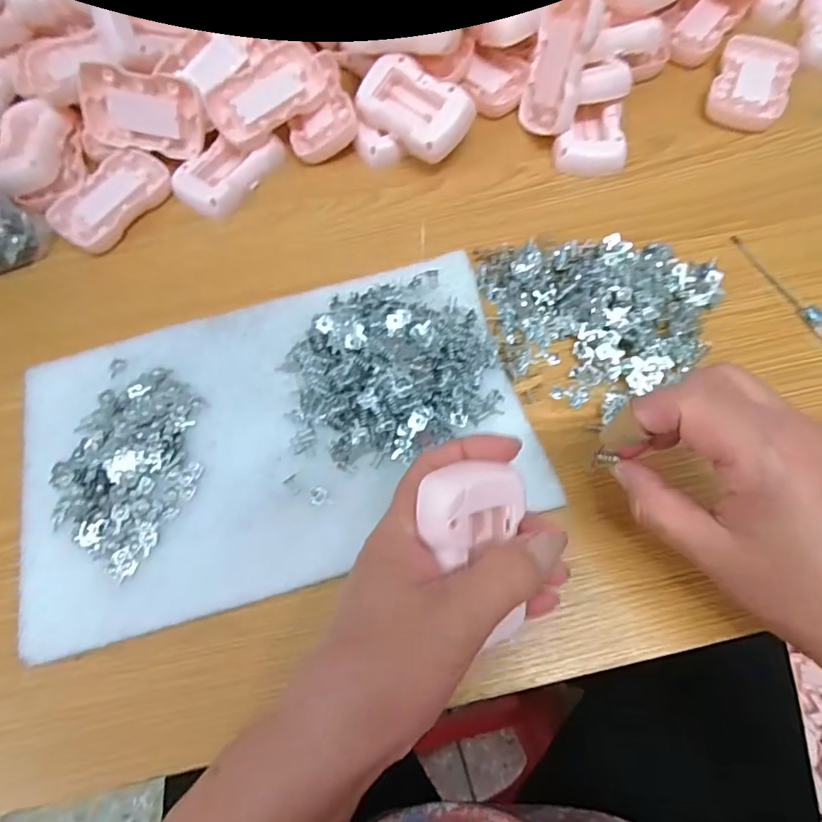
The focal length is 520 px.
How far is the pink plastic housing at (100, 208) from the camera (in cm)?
39.8
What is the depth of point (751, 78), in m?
0.407
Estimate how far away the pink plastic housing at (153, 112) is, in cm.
39.0
